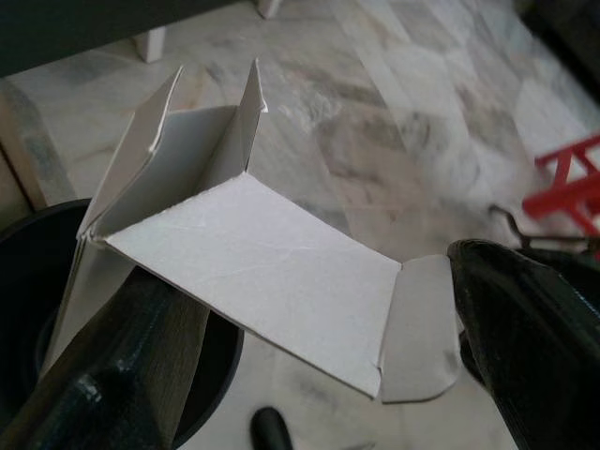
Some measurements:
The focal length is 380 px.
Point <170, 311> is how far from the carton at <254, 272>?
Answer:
Approx. 2.1 centimeters
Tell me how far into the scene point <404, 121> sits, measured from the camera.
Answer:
Approx. 117.8 centimeters
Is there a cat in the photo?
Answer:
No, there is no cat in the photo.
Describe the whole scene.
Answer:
Two black gripper fingers frame an open, plain white cardboard box with its flaps sticking out. Below it is a dark round container, and the floor has a grey and beige marble pattern. A red object with bars is partly visible at the right edge.
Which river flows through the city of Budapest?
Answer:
The Danube
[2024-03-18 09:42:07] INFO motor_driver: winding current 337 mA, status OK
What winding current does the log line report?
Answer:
The log line reports a winding current of 337 mA.
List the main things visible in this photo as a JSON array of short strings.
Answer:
["open white cardboard box", "black gripper fingers", "dark round container", "red object with bars", "marble-patterned floor"]
